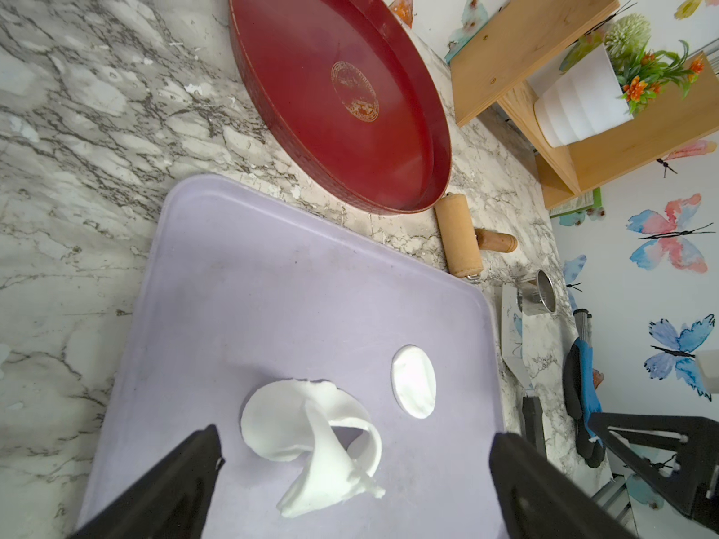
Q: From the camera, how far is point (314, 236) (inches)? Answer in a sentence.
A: Along the camera's viewing axis, point (314, 236) is 10.4 inches out.
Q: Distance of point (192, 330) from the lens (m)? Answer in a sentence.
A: Point (192, 330) appears at a camera distance of 0.184 metres.
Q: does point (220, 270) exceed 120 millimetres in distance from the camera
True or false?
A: True.
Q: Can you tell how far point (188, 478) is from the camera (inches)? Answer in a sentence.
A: Point (188, 478) is at a depth of 3.2 inches.
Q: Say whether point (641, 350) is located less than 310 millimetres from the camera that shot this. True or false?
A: False.
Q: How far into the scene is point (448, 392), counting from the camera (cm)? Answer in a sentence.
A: The estimated depth of point (448, 392) from the camera is 32.6 centimetres.
